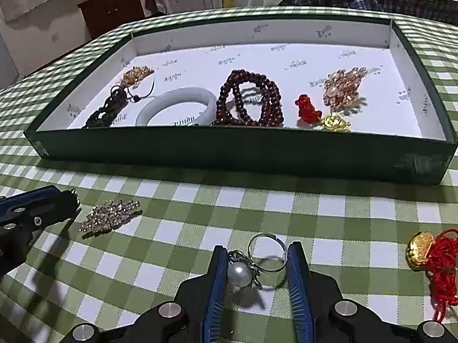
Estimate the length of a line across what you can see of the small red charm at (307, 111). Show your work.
True size ≈ 2.2 cm
Edge pixels: (297, 99), (317, 123)
Size in the image = sqrt((317 - 297)^2 + (123 - 99)^2) = 31 px
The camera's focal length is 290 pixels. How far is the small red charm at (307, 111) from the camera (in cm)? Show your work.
Depth = focal length * true size / size in the image = 290 * 2.2 / 31 = 20.6 cm
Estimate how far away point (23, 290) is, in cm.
13.4
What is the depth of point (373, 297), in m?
0.12
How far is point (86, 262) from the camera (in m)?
0.15
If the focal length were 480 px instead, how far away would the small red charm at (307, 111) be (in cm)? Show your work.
Depth = focal length * true size / size in the image = 480 * 2.2 / 31 = 34.1 cm
